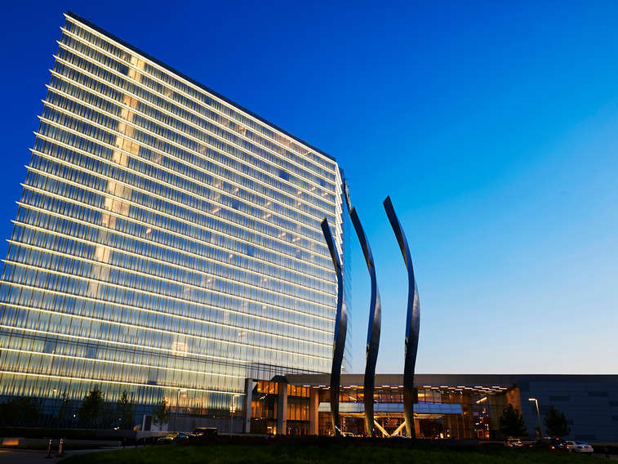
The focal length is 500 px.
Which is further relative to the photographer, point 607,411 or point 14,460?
point 607,411

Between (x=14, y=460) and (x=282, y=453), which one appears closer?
(x=282, y=453)

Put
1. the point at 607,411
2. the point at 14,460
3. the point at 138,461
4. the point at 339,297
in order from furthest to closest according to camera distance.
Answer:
1. the point at 607,411
2. the point at 339,297
3. the point at 14,460
4. the point at 138,461

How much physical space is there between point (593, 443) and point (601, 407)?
6409 mm

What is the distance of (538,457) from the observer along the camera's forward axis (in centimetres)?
2154

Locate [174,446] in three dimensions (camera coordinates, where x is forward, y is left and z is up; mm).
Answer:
(23098, 6282, -9989)

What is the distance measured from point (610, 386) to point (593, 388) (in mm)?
2076

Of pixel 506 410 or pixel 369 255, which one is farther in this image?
pixel 506 410

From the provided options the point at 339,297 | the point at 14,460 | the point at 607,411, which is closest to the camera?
the point at 14,460

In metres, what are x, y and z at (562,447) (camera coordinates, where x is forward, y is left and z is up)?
(40.95, -20.47, -17.43)

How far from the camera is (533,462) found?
20075 mm

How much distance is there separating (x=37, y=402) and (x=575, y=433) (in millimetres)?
78825

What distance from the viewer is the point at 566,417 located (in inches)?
2674

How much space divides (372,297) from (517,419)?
146 feet

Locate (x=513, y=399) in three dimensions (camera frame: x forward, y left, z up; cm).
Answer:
(7506, -3041, -2496)

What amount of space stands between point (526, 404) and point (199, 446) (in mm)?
61049

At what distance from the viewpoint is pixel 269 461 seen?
58.5ft

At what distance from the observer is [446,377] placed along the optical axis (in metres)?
76.2

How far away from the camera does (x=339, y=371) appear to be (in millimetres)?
32013

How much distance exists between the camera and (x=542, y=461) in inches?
811

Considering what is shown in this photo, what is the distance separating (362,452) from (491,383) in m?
60.3

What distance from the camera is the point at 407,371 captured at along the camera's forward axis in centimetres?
2924

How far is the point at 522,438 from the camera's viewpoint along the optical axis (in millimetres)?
68357
